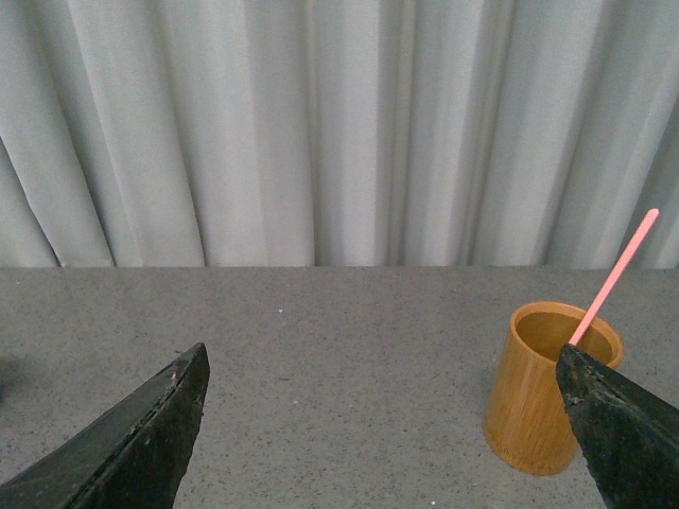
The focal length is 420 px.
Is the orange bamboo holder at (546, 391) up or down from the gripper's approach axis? down
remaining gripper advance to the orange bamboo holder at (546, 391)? 14.8 cm
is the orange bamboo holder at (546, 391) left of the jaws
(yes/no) no
